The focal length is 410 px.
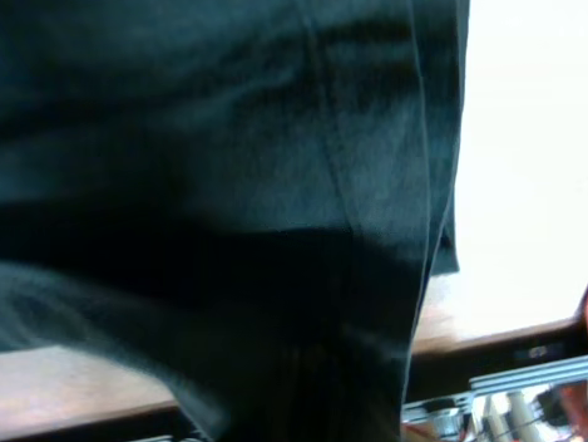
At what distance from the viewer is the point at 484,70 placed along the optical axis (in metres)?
0.117

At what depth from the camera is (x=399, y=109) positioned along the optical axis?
0.115 metres

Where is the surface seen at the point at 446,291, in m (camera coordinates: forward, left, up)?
(0.220, -0.084, -0.039)

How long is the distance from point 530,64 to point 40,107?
0.139 metres

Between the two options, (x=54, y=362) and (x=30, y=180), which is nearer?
(x=30, y=180)

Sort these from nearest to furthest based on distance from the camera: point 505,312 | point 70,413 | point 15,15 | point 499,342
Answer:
point 15,15 → point 505,312 → point 499,342 → point 70,413

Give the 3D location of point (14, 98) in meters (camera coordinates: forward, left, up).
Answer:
(0.109, 0.073, 0.032)

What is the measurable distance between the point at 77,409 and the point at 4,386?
0.067 m

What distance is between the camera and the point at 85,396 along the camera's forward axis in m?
0.306

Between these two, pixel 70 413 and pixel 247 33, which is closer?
pixel 247 33

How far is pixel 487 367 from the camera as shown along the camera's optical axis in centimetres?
29.1

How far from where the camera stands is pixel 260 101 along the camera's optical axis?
0.112 meters

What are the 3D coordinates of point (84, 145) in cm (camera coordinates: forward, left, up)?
(12.1, 6.1, 2.2)

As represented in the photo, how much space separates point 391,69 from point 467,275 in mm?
138

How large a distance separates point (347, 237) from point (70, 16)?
10.2cm

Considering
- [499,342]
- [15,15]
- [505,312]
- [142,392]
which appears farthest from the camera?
[142,392]

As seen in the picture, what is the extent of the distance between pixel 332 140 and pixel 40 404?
1.062 feet

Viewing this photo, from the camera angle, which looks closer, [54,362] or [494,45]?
[494,45]

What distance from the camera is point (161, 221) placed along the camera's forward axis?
148 millimetres

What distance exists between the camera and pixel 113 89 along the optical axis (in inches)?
4.27

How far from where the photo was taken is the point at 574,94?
125mm

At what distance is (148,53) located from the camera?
101 millimetres

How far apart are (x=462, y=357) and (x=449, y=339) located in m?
0.037
